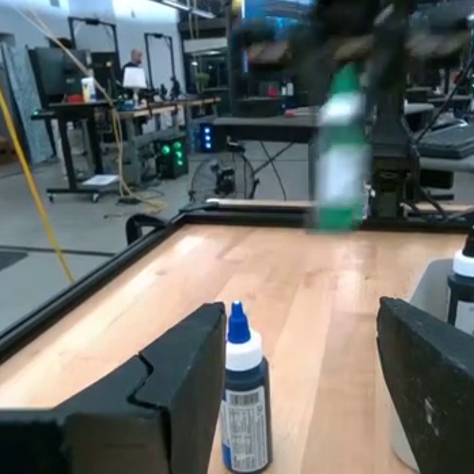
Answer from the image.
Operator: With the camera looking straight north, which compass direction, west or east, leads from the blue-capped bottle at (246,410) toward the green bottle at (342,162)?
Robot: east
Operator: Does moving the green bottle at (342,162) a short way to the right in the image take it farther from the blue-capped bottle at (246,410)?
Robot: yes
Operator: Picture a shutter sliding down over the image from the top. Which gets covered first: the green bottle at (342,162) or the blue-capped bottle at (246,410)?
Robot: the green bottle
